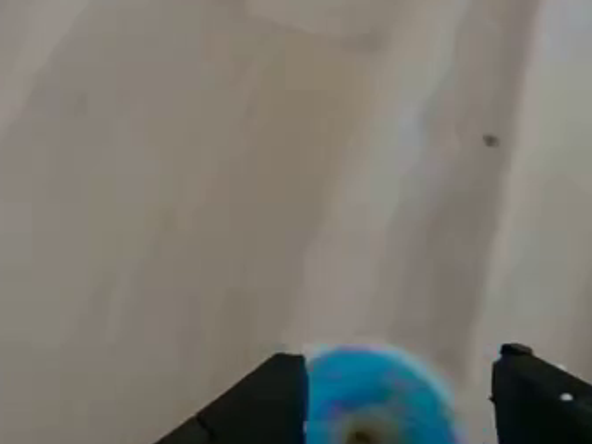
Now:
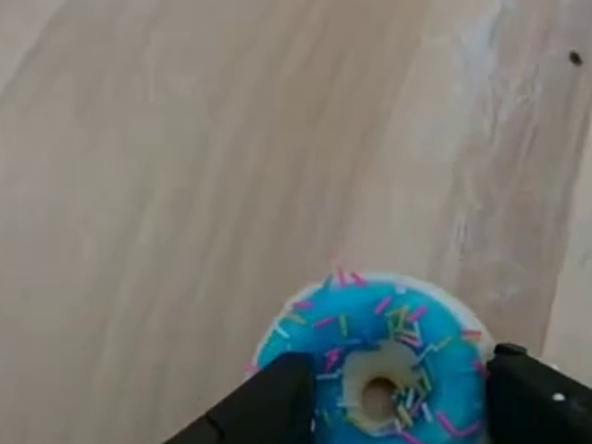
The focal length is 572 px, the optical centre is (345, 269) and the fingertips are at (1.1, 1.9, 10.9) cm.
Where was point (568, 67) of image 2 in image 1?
[484, 149]
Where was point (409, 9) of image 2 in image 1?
[354, 96]
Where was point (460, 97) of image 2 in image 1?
[395, 174]
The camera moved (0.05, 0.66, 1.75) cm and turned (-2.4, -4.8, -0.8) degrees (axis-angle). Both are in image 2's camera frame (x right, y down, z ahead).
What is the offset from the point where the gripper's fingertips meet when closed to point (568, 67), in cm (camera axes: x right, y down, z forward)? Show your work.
In image 1: (484, 149)
Lens distortion: small
Without the rotation = (484, 149) rotated by (2.4, 4.8, 0.8) degrees = (539, 123)
Parallax in y = 123 - 67 = 56 px
Pixels from centre = 123 - 269 = -146 px
Depth = (focal length * move down - pixels from centre * move ahead) / parallax = (572 * 0.66 - (-146) * 1.75) / 56 = (377.52 - (-255.5)) / 56 = 633.02 / 56 = 11.3 cm
Right of the camera = (x - centre x) * depth / focal length = (568 - 345) * 11.3 / 572 = 4.4 cm
Down from the camera = (y - centre y) * depth / focal length = (67 - 269) * 11.3 / 572 = -4.0 cm
From the fingertips = (right, down, depth) - fingertips = (4.4, -4.0, 11.3) - (1.1, 1.9, 10.9) = (3.3, -5.9, 0.4) cm
Would closing now pinch that exact spot? no
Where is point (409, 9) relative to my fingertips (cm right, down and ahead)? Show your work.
In image 1: (354, 96)
Lens distortion: small
Without the rotation = (354, 96) rotated by (2.4, 4.8, 0.8) degrees = (405, 69)
Parallax in y = 69 - 9 = 60 px
Pixels from centre = 69 - 269 = -200 px
Depth = (focal length * move down - pixels from centre * move ahead) / parallax = (572 * 0.66 - (-200) * 1.75) / 60 = (377.52 - (-350)) / 60 = 727.52 / 60 = 12.1 cm
Right of the camera = (x - centre x) * depth / focal length = (409 - 345) * 12.1 / 572 = 1.4 cm
Down from the camera = (y - centre y) * depth / focal length = (9 - 269) * 12.1 / 572 = -5.5 cm
From the fingertips = (right, down, depth) - fingertips = (1.4, -5.5, 12.1) - (1.1, 1.9, 10.9) = (0.3, -7.4, 1.2) cm
Would closing now pinch that exact spot? no
